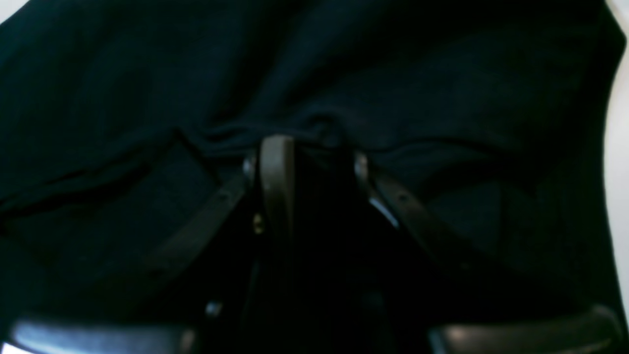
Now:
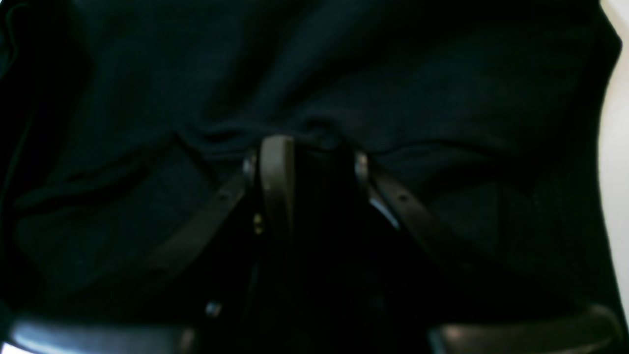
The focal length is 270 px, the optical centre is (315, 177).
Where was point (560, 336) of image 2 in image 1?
on the gripper
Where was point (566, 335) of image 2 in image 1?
on the gripper
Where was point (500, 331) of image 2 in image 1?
on the gripper
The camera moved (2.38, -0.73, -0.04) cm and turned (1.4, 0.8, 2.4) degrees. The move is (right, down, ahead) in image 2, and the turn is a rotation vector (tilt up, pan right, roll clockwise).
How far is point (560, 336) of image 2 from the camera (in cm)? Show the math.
Match in image 1: it moves with the camera, so can't triangulate
Depth by eye ≈ 4.0 cm
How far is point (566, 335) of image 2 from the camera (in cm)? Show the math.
Match in image 1: it moves with the camera, so can't triangulate
Depth by eye ≈ 4.0 cm
